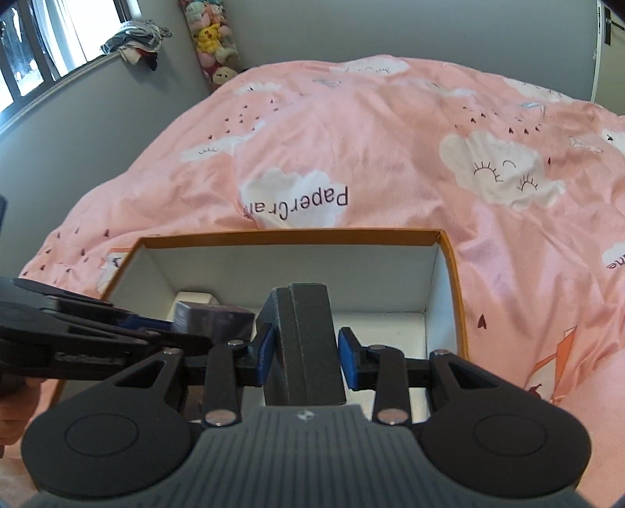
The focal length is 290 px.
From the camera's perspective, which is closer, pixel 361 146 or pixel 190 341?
pixel 190 341

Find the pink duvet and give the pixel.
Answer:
[391, 137]

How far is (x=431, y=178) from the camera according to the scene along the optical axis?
13.02 inches

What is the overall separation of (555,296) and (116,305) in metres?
0.437

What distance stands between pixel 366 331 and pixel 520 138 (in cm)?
40.7

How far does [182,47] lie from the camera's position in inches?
54.14

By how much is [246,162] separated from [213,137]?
9.57 inches

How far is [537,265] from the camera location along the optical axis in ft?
0.791

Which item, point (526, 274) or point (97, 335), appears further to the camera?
point (526, 274)

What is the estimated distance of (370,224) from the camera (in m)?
0.317

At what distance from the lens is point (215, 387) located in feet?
0.217

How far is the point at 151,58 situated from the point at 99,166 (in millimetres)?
668

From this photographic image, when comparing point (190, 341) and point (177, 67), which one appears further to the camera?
point (177, 67)

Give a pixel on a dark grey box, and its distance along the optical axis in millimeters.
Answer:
(303, 336), 120 millimeters

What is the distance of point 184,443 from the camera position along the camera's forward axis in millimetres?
46

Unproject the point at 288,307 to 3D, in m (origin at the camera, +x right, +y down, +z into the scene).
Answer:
(-0.009, 0.020, 0.127)

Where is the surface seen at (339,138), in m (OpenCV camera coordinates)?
(0.042, -0.165, 0.367)

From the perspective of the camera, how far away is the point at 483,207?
11.55 inches

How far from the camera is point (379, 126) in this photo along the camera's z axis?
0.355m

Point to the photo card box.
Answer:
(213, 321)
